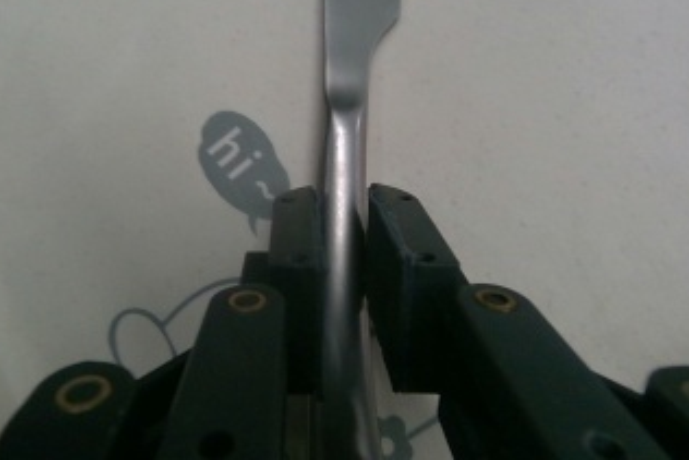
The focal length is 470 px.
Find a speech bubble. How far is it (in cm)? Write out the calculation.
Pixel: (243, 166)
Edges: (215, 189), (269, 141)
Size in pixels = sqrt((269 - 215)**2 + (189 - 141)**2) = 72 px
Physical size ~ 1.8 cm
Distance from the camera = focal length * physical size / size in pixels = 470 * 1.8 / 72 = 11.8 cm
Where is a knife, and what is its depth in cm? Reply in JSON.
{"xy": [347, 29], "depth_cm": 12.4}
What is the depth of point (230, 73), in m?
0.126
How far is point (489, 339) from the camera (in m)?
0.062
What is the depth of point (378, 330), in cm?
8.4
